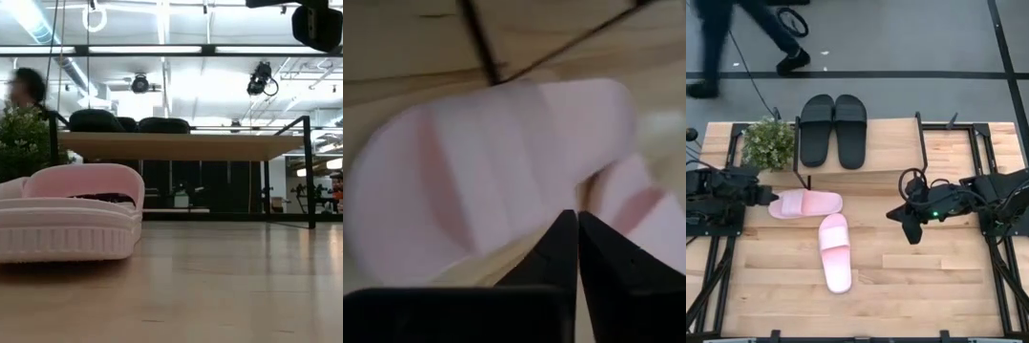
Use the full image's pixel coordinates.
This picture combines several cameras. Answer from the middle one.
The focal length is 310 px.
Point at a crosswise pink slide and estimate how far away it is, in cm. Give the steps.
Pixel: (490, 181)
Opposite edges: (455, 95), (520, 238)
Apparent size = √((520 - 455)² + (238 - 95)²) = 157 px
Actual size ≈ 9.7 cm
Depth = focal length × actual size / apparent size = 310 × 9.7 / 157 = 19.2 cm
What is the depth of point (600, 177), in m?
0.292
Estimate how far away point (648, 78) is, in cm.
39.0
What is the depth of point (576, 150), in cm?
26.2
